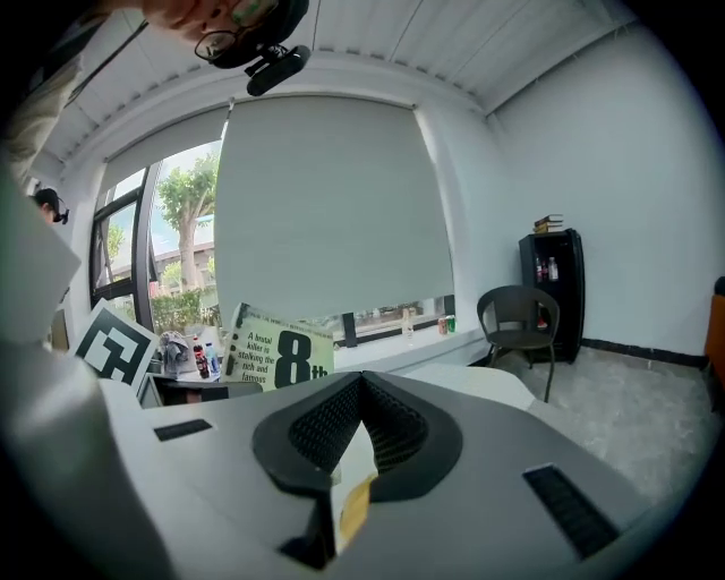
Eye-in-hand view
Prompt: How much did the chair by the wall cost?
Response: I can't tell that from a photo.

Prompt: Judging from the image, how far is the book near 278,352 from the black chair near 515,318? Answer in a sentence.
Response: The vector from the book near 278,352 to the black chair near 515,318 has a length of 1457 mm.

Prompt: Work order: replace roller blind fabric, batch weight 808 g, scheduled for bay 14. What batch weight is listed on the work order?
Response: 808 g.

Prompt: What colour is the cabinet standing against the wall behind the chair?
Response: Black.

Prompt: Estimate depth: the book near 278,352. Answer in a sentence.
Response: The book near 278,352 appears at a camera distance of 214 mm.

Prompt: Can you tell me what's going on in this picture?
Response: A fisheye view from a gripper shows a white room with a large window blind, a chair, a small dark fridge-like cabinet, and a person leaning in at the top.

